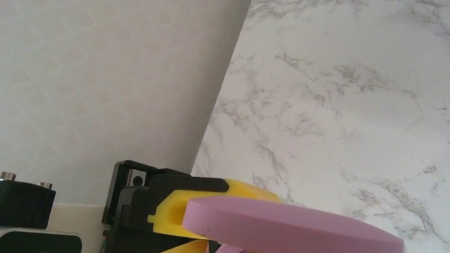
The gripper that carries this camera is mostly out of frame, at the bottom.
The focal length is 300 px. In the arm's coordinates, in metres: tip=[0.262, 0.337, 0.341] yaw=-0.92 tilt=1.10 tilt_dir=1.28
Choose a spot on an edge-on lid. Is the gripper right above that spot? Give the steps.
Edge-on lid: pixel (295, 235)
Spot straight below the gripper: right of the image
Error right in the image ≈ 0.034 m, ignoring height (the point only appears left of the landing spot because of the viewpoint)
Error up in the image ≈ 0.003 m
Image right, in the arm's axes = (cos(yaw), sin(yaw)) = (cos(-0.92), sin(-0.92)) = (0.606, -0.796)
Image up, in the arm's axes = (-sin(yaw), cos(yaw)) = (0.796, 0.606)
Move = error right × image right + error up × image up = 0.034 × (0.606, -0.796) + 0.003 × (0.796, 0.606) = (0.023, -0.025) m
New position = tip + move = (0.262, 0.337) + (0.023, -0.025) = (0.285, 0.312) m
Distance to move = √(0.023² + (-0.025)²) = 0.034 m
Lined up (within 0.02 m)? 0.034 ≥ 0.02, so no
